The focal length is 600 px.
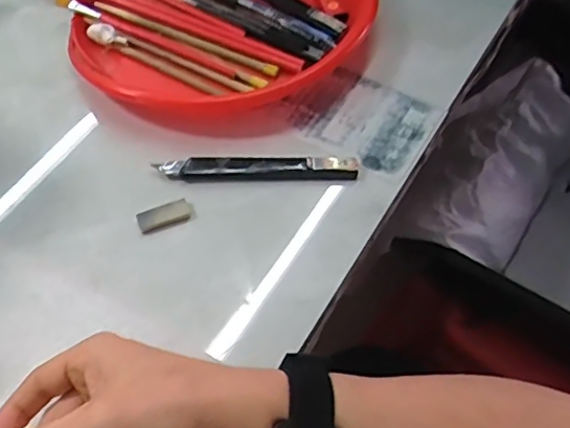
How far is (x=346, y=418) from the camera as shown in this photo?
282 millimetres

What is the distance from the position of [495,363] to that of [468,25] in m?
0.345

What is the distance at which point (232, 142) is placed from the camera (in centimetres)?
42.6

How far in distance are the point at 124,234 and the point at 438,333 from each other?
40.3 centimetres

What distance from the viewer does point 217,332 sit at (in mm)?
360

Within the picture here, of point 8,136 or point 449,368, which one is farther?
point 449,368

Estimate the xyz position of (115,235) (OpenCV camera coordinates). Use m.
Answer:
(-0.111, 0.014, 0.383)

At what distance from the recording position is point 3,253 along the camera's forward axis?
0.371 metres

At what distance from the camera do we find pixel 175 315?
362 mm

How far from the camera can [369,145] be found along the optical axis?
1.439ft

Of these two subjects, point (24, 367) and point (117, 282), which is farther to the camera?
point (117, 282)

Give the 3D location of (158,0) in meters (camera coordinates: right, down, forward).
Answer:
(-0.107, -0.180, 0.500)

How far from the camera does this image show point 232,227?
39.6 centimetres

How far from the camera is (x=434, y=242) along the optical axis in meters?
0.597

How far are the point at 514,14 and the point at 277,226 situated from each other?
297 millimetres

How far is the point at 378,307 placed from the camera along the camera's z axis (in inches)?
27.03

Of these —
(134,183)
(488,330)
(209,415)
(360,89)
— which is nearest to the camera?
(209,415)

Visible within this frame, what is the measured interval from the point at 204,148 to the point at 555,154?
47.4cm

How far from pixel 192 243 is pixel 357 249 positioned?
0.106 metres

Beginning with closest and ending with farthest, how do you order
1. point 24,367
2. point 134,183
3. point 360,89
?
1. point 24,367
2. point 134,183
3. point 360,89

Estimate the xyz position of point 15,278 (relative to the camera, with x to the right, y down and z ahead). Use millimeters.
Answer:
(-170, 41, 361)

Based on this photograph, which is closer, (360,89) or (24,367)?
(24,367)

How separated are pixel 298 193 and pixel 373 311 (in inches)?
12.75
